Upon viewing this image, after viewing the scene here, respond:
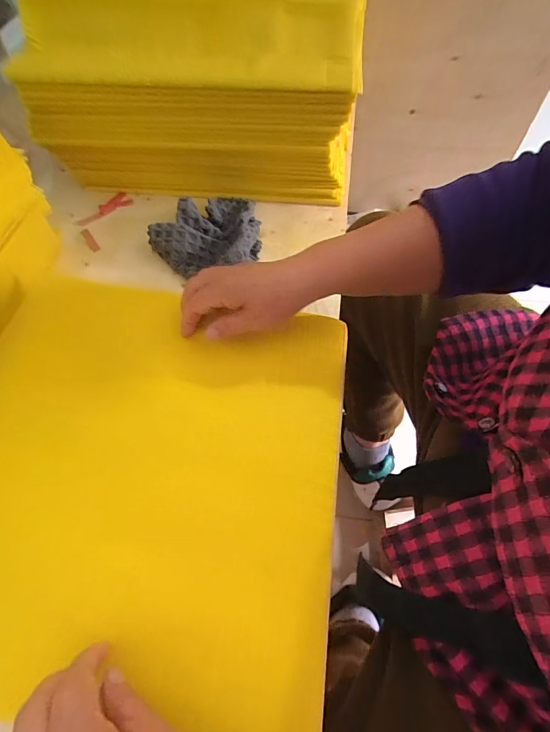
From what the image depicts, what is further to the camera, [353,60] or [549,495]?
[353,60]

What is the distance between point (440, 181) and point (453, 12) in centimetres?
29.2

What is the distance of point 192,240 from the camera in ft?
1.445

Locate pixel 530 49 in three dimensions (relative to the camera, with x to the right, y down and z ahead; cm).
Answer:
(45.2, -56.0, 68.5)

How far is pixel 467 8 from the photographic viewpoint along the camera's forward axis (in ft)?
2.163

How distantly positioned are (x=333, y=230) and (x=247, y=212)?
116 millimetres

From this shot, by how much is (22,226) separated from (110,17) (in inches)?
10.24

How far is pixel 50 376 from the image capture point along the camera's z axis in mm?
343

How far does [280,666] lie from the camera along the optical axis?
23.9cm

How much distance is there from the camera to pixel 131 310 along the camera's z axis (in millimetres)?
383

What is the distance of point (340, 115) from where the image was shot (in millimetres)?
405

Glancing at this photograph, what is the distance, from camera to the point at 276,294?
12.61 inches

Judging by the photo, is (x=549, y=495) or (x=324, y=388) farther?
(x=324, y=388)

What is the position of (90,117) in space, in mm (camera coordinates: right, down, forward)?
(-212, -282, 430)

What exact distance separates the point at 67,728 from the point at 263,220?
19.57 inches

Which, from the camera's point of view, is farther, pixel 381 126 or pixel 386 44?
pixel 381 126

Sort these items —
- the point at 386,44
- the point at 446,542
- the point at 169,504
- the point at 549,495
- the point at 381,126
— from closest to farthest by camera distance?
the point at 549,495 < the point at 446,542 < the point at 169,504 < the point at 386,44 < the point at 381,126

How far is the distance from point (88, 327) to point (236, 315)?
157 mm

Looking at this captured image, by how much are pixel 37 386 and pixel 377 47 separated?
2.655ft

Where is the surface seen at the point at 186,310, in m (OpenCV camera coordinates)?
(-0.088, -0.053, 0.361)

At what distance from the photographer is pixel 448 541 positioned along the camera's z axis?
246mm

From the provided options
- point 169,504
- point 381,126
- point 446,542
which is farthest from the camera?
point 381,126

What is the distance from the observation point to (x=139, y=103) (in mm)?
411
